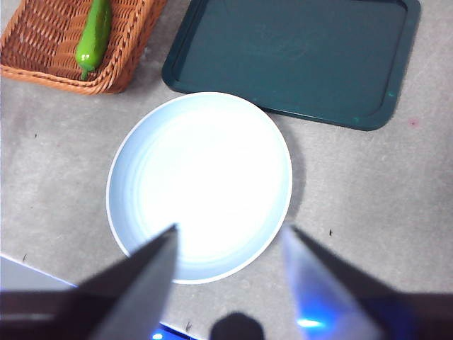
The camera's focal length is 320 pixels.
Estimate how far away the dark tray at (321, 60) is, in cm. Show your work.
True span: about 26.9 cm
Opposite edges: (181, 24), (405, 68)
Span in pixels = sqrt((405 - 181)^2 + (68 - 24)^2) = 228 px
Depth = focal length * true span / span in pixels = 320 * 26.9 / 228 = 37.8 cm
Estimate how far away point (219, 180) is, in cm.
34.3
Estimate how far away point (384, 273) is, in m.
0.279
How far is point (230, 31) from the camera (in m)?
0.395
